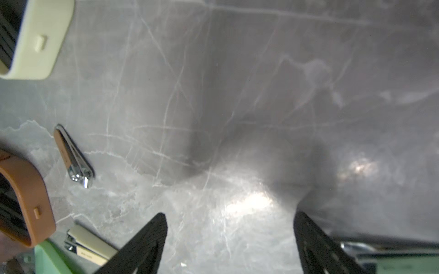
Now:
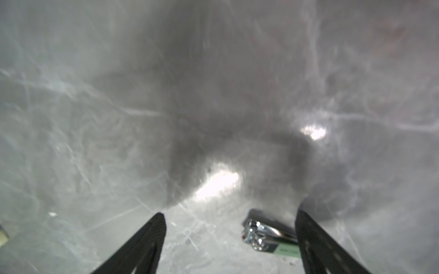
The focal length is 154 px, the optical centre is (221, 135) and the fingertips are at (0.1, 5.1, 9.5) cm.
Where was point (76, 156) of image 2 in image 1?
[228, 231]
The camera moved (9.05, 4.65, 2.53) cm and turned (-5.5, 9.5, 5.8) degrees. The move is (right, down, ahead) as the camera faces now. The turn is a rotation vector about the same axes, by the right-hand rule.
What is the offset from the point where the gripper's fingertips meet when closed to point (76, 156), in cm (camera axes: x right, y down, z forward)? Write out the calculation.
Same point in image 1: (228, 231)
Lens distortion: small
With the camera's turn undone = (228, 231) rotated by (5.5, -9.5, -5.8) degrees = (211, 212)
Shift in x = 211 - 76 = 135 px
Pixels from centre = 211 - 221 = -10 px
Depth = (focal length * move right - pixels from centre * move ahead) / shift = (154 * 9.05 - (-10) * 2.53) / 135 = (1393.7 - (-25.3)) / 135 = 1419 / 135 = 10.5 cm
Right of the camera = (x - centre x) * depth / focal length = (76 - 221) * 10.5 / 154 = -9.9 cm
Down from the camera = (y - centre y) * depth / focal length = (156 - 135) * 10.5 / 154 = 1.4 cm
From the fingertips = (right, down, depth) - fingertips = (-9.9, 1.4, 10.5) - (0.1, 5.1, 9.5) = (-10.0, -3.7, 1.0) cm
Between the fingers? no
